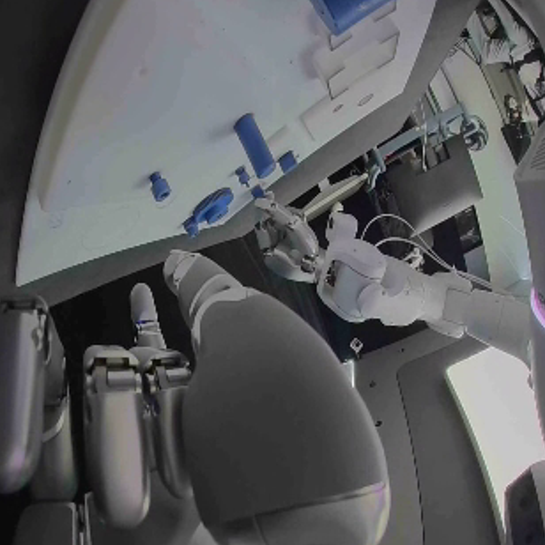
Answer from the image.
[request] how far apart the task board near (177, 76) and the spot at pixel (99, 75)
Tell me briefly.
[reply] It's about 3.9 cm.
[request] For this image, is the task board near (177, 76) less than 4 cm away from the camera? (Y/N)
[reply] N.
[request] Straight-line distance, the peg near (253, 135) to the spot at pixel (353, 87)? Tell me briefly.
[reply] I'd say 13.6 cm.
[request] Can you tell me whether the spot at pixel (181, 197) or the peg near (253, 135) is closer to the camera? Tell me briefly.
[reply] Should be the peg near (253, 135).
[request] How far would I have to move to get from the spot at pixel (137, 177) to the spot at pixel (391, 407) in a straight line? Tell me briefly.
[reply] 346.3 cm or so.
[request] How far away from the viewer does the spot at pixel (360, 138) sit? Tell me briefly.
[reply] About 51.2 cm.
